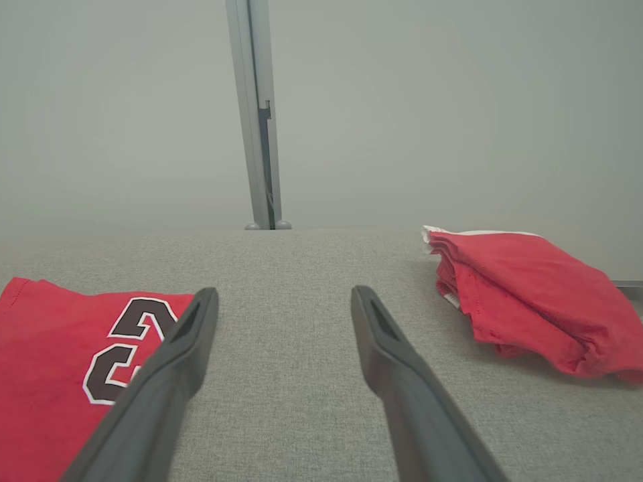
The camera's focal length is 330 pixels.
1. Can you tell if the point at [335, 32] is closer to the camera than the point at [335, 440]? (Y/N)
N
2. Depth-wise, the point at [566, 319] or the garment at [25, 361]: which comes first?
the garment at [25, 361]
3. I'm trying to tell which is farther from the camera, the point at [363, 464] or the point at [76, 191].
the point at [76, 191]
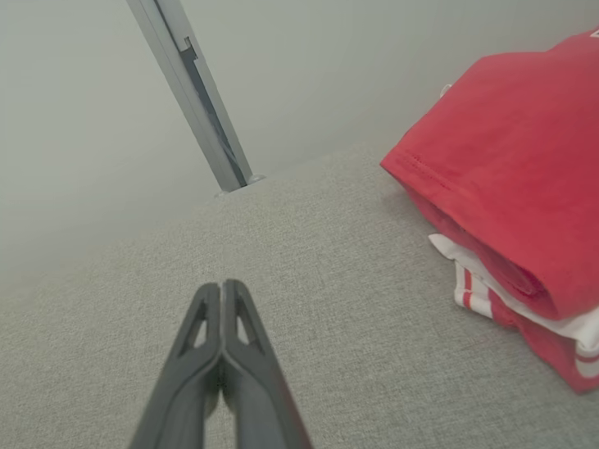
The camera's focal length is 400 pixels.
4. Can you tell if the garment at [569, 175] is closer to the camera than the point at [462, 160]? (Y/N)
Y
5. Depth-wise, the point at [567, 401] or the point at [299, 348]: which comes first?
the point at [567, 401]
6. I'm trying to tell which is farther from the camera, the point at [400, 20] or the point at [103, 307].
the point at [400, 20]
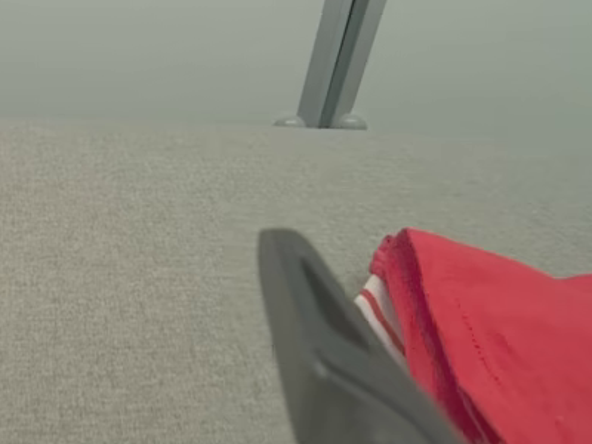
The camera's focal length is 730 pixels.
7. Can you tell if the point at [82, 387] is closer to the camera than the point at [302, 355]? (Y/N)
N
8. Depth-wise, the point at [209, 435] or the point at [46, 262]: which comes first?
the point at [209, 435]
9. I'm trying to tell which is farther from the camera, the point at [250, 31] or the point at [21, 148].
the point at [250, 31]
